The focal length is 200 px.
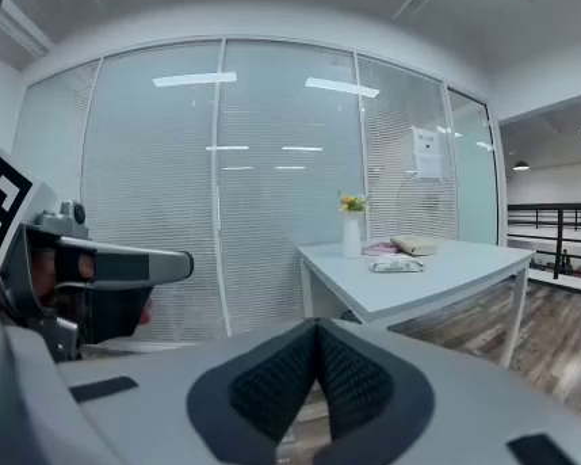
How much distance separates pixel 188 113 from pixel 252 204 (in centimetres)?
81.0

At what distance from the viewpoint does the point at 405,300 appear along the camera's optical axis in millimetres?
470

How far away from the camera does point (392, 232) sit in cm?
156.6

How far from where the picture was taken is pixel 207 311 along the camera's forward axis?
141.7cm

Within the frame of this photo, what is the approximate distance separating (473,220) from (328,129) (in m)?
1.912

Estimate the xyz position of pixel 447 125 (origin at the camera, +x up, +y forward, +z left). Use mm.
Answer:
(1113, 1592, -1612)

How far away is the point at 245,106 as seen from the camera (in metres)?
1.326

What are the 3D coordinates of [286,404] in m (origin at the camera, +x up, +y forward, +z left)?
(-0.078, 0.079, 0.004)

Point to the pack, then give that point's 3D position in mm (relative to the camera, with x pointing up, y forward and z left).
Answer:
[396, 265], at (-124, 687, -384)

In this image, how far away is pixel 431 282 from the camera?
1.806 feet

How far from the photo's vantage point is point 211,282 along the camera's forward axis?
4.607ft

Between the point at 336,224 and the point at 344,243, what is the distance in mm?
492

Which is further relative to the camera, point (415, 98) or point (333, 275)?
point (415, 98)

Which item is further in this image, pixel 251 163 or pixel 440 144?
pixel 440 144

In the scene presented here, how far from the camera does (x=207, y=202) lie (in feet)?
4.447

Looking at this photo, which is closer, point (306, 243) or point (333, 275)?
point (333, 275)

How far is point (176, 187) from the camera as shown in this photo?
51.79 inches

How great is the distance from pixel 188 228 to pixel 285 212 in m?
0.671
